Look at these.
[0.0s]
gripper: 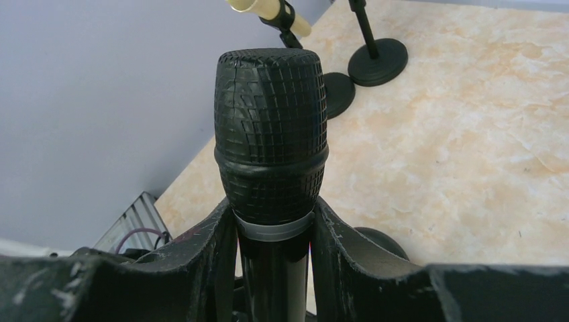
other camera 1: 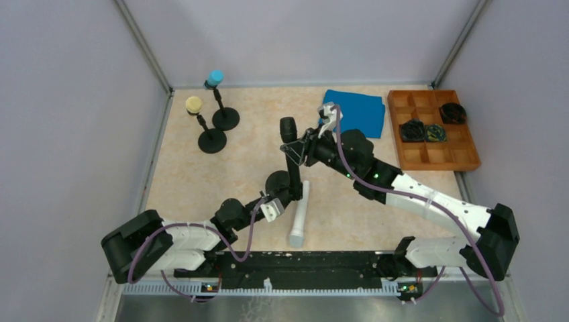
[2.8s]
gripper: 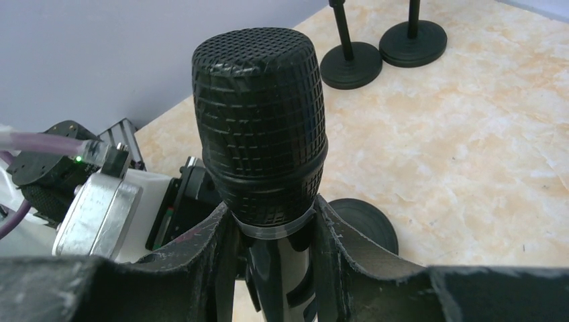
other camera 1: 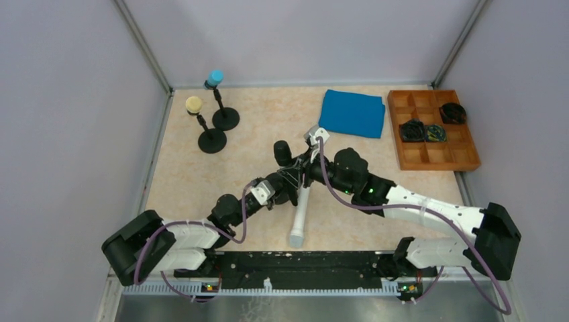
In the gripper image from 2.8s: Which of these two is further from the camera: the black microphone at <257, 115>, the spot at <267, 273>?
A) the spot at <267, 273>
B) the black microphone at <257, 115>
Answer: A
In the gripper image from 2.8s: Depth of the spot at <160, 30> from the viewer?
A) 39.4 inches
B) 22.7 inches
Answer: B
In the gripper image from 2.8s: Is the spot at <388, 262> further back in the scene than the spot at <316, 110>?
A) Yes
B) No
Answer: B
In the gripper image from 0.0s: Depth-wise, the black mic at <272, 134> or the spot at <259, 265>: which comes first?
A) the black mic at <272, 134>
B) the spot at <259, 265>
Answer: A
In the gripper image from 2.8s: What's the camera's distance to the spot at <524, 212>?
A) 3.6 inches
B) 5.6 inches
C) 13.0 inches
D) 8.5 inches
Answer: C
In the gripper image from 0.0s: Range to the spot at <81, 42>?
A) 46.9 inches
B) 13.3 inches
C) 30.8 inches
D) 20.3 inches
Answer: D
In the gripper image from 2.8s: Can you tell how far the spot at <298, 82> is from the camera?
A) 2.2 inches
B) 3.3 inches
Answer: B
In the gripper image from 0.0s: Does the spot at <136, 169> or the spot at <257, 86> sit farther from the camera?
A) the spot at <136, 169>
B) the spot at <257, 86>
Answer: A
